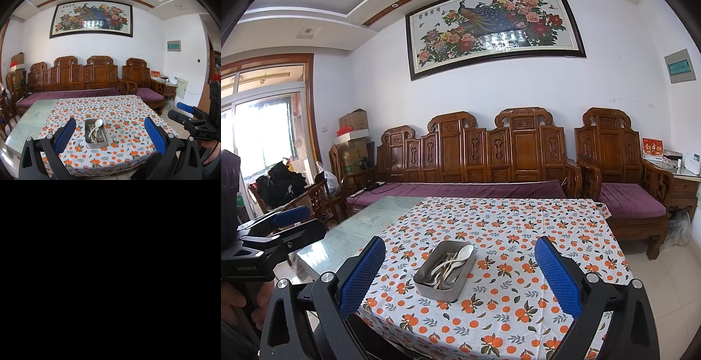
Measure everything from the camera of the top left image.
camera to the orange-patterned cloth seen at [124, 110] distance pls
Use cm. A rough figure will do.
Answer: Somewhere near 78 cm.
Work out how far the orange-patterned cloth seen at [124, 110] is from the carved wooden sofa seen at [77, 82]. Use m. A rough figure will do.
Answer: My estimate is 1.16 m.
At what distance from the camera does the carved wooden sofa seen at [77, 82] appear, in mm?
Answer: About 1559 mm from the camera.
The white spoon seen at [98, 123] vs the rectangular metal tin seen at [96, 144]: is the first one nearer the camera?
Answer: no
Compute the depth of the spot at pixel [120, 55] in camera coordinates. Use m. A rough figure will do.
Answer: 1.67 m.
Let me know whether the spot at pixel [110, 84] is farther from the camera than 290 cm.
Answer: no
